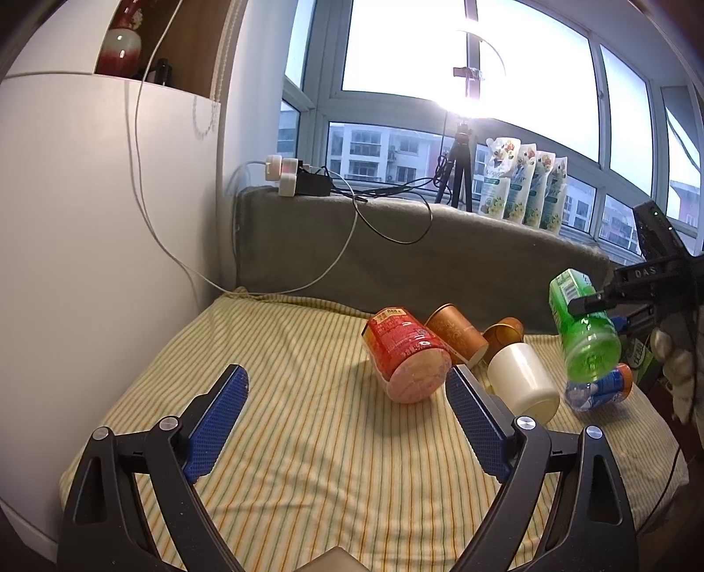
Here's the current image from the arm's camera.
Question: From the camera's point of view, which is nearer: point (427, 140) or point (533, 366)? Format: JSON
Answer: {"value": "point (533, 366)"}

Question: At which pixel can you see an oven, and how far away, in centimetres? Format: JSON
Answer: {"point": null, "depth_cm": null}

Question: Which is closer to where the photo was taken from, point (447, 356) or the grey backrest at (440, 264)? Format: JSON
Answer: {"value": "point (447, 356)"}

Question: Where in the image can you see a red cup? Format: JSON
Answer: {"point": [407, 359]}

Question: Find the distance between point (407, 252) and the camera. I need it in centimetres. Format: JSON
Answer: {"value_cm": 46.1}

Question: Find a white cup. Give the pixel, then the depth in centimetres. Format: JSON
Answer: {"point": [524, 381], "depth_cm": 23.4}

